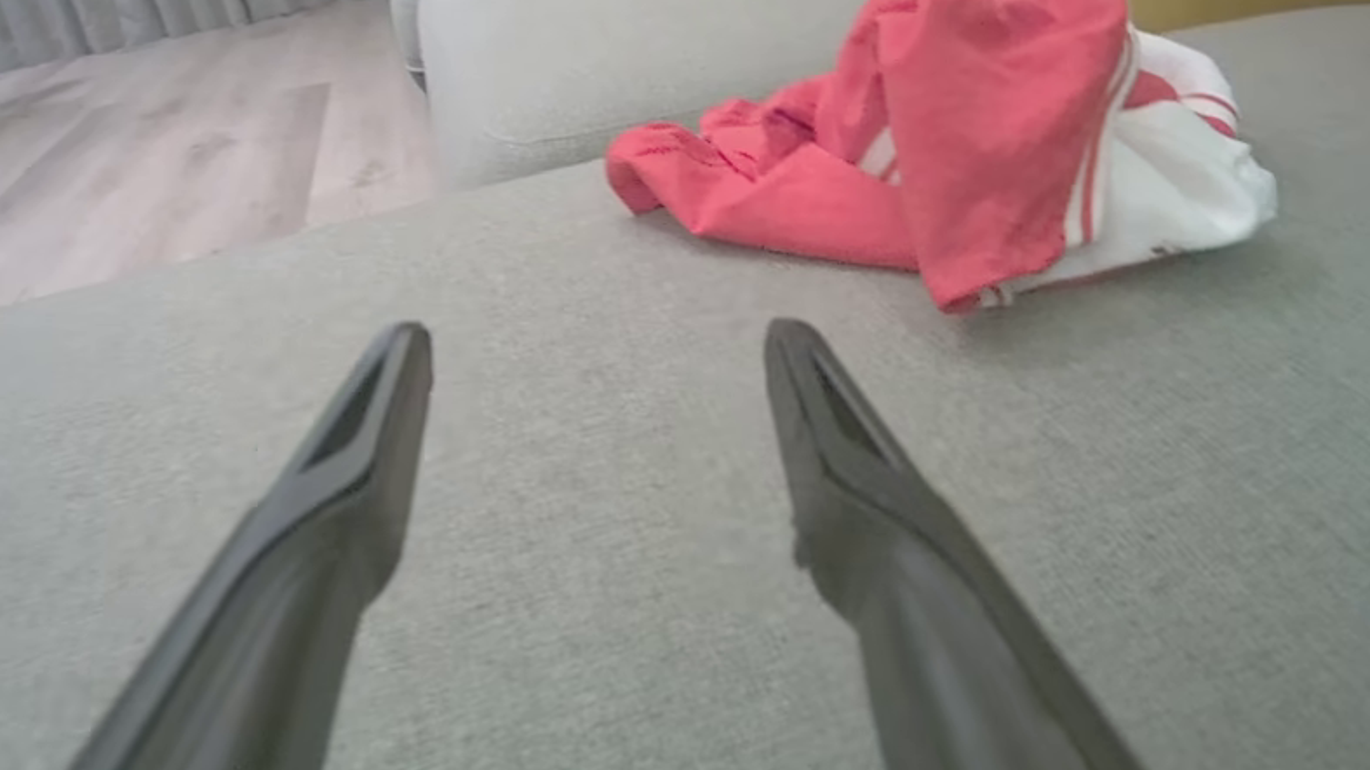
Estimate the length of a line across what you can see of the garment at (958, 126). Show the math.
Physical size ≈ 23.5 cm
Endpoints: (634, 212), (1210, 61)
Apparent size = √((1210 - 634)² + (212 - 61)²) = 595 px
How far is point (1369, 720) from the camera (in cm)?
15.6
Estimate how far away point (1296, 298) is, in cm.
25.3
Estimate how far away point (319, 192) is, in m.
1.541
